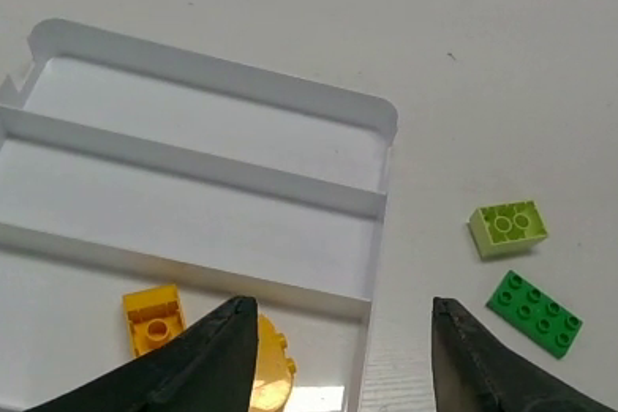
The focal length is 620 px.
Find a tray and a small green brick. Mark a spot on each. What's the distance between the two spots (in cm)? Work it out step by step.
Tray: pixel (139, 164), depth ≈ 43.2 cm
Small green brick: pixel (519, 302), depth ≈ 43.7 cm
Gap in the image plane ≈ 28.3 cm
Depth gap = 43.7 − 43.2 = 0.5 cm
Distance = √(gap in the image plane² + depth gap²) = √(28.3² + 0.5²) = 28.3 cm
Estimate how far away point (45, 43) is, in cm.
44.2
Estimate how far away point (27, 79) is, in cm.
43.2
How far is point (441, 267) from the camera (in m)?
0.446
